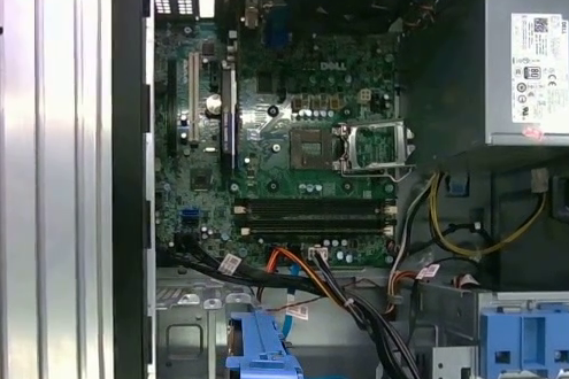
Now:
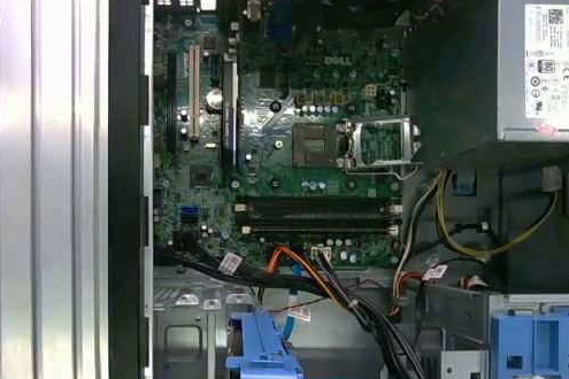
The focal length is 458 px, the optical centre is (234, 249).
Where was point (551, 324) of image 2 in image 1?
[537, 320]
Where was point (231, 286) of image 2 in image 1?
[230, 286]
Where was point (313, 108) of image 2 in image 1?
[309, 112]
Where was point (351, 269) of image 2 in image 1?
[347, 268]
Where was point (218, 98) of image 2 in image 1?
[218, 103]
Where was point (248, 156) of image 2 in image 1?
[247, 160]
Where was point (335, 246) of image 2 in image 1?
[331, 246]
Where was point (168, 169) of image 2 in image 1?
[169, 173]
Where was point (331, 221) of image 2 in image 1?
[328, 222]
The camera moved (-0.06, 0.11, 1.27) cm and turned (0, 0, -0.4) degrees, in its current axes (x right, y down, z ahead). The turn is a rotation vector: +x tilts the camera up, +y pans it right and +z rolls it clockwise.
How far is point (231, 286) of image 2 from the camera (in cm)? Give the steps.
In image 1: (230, 286)
Lens distortion: small
With the camera's turn undone = (230, 286) rotated by (0, 0, 0.4) degrees = (230, 286)
Parallax in x = 230 - 231 = -1 px, too small to triangulate
Depth ≈ 40.9 cm
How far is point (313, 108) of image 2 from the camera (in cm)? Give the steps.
In image 1: (309, 112)
Lens distortion: small
With the camera's turn undone = (309, 112) rotated by (0, 0, 0.4) degrees = (310, 113)
Parallax in y = 113 - 108 = 5 px, too small to triangulate
Depth ≈ 44.3 cm
